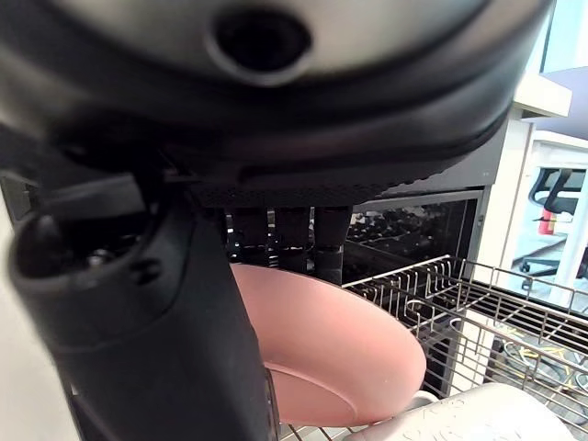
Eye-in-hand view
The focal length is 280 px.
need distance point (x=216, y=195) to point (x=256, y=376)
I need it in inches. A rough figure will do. approx. 2 in
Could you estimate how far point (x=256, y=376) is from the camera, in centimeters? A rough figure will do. approx. 8 cm
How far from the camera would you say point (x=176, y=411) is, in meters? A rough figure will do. approx. 0.06 m
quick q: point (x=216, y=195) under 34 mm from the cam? nope
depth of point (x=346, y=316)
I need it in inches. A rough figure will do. approx. 4 in
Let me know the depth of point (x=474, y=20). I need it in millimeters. approx. 42 mm
